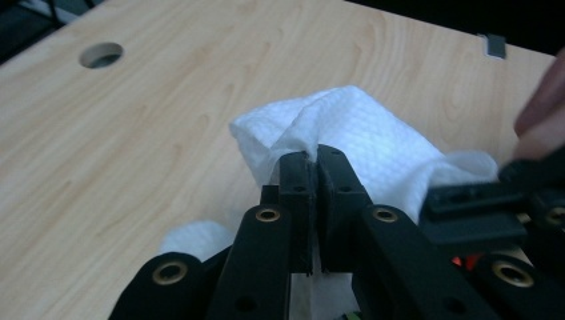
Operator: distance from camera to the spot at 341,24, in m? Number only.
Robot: 0.38
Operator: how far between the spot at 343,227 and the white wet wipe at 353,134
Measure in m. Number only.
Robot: 0.07
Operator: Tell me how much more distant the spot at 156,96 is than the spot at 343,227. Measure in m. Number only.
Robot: 0.22
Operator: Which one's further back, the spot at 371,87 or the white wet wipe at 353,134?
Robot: spot at 371,87
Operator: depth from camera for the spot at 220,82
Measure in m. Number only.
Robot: 0.31
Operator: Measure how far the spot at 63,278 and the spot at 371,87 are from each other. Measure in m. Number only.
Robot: 0.32
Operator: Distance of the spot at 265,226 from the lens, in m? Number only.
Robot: 0.07
